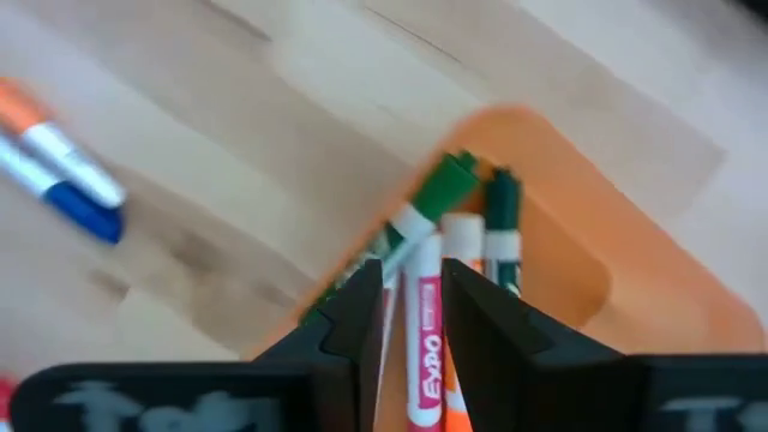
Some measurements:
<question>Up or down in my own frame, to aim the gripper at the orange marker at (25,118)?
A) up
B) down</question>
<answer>A) up</answer>
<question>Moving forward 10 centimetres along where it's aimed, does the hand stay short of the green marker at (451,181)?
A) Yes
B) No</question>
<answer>B) No</answer>
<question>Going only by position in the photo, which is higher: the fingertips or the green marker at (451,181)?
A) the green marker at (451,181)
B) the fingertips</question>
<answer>A) the green marker at (451,181)</answer>
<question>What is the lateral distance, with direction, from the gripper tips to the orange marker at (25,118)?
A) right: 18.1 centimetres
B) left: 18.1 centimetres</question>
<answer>B) left: 18.1 centimetres</answer>
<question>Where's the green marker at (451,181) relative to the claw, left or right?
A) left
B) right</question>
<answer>B) right</answer>
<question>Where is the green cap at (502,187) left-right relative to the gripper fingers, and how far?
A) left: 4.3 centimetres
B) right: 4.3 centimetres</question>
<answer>B) right: 4.3 centimetres</answer>
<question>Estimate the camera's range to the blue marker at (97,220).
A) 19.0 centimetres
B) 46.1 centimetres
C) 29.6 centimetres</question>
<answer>A) 19.0 centimetres</answer>
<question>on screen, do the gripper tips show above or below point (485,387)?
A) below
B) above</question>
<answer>B) above</answer>
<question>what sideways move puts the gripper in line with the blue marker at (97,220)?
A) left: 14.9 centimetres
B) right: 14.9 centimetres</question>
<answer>A) left: 14.9 centimetres</answer>
